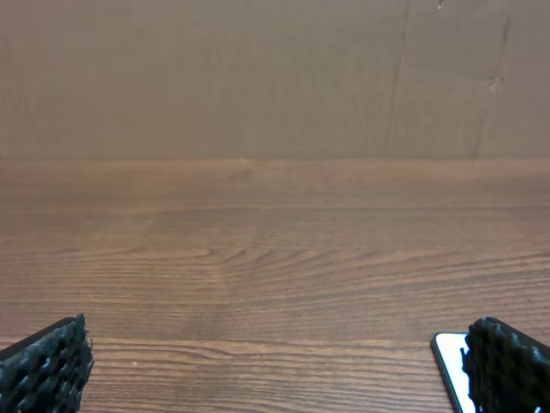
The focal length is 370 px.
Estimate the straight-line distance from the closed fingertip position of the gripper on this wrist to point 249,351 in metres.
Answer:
0.210

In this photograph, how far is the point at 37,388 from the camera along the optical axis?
77 millimetres

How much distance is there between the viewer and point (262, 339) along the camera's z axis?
0.983 ft

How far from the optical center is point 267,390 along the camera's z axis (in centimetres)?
26.0

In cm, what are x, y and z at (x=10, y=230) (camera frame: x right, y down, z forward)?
(-31.8, 2.8, 43.7)

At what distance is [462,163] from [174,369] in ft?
1.708

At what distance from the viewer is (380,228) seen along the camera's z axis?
433 millimetres

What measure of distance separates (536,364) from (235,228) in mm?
383

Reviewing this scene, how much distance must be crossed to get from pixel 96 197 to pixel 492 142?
1.999ft

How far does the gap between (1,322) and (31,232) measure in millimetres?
151

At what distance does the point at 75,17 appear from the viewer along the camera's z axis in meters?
0.525

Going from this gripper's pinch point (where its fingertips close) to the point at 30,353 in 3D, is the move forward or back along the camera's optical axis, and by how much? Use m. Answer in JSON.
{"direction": "back", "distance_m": 0.021}

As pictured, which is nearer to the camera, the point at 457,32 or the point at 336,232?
the point at 336,232

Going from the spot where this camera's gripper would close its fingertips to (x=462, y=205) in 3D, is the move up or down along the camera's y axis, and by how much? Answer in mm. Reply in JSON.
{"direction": "up", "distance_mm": 35}

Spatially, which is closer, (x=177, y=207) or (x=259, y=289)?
(x=259, y=289)

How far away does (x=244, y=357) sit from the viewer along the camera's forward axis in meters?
0.284

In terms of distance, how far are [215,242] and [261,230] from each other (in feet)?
0.185

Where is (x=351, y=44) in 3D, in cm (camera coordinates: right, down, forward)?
(10.9, -23.3, 53.7)

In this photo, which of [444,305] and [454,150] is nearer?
[444,305]

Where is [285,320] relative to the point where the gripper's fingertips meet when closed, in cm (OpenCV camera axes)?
(1.2, 6.3, 22.0)

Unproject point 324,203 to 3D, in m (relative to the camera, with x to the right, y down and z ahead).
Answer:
(0.064, -0.004, 0.485)

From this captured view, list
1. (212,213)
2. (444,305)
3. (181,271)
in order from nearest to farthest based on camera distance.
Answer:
1. (444,305)
2. (181,271)
3. (212,213)

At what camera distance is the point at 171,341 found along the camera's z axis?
297mm

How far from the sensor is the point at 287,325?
31.2cm

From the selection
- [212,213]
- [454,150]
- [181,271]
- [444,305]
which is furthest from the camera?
[454,150]

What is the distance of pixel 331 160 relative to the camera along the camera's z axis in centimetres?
60.4

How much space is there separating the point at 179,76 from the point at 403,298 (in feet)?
1.460
